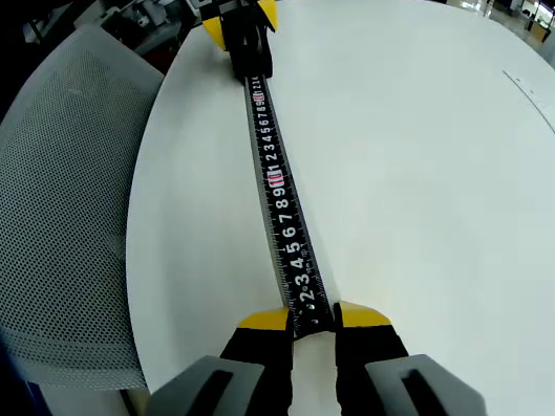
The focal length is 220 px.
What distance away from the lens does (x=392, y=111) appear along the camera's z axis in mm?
175

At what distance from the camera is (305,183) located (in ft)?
0.53

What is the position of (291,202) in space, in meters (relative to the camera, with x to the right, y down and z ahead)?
(0.009, -0.003, 0.148)

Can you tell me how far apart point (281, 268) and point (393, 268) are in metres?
0.07

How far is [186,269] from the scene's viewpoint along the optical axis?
0.509ft

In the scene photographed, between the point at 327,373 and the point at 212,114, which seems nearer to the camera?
the point at 327,373

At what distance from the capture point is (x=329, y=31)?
0.26 m

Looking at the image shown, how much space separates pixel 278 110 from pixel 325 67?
9.0 centimetres

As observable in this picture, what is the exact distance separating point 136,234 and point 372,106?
25.3 cm

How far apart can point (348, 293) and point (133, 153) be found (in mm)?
295

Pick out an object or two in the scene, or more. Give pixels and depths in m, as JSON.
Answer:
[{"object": "blade", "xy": [280, 208], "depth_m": 0.148}, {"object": "case", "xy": [246, 49], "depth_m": 0.191}]

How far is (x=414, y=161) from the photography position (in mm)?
151

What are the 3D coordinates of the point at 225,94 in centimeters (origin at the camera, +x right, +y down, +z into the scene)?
(-6.4, -12.9, 23.0)

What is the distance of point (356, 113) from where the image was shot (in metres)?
0.18

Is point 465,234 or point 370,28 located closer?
point 465,234

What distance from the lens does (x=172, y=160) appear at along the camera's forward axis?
204 millimetres

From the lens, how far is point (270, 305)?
134 mm

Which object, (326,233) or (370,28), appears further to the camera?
(370,28)
